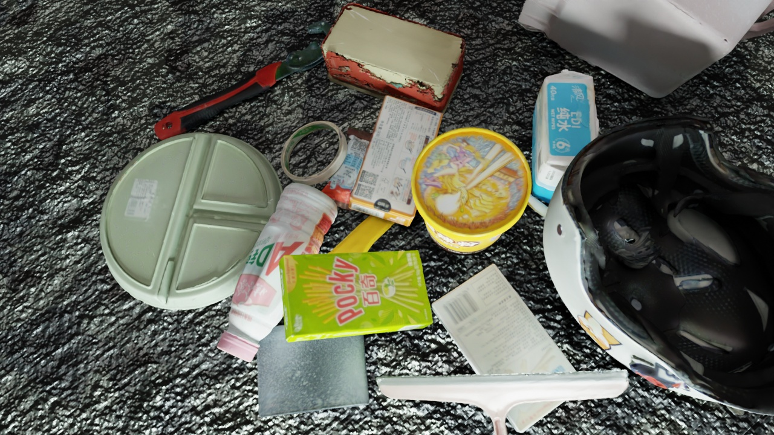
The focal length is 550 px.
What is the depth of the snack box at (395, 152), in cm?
65.4
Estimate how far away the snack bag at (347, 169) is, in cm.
67.2
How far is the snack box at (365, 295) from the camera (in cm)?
58.7
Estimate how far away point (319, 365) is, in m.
0.592
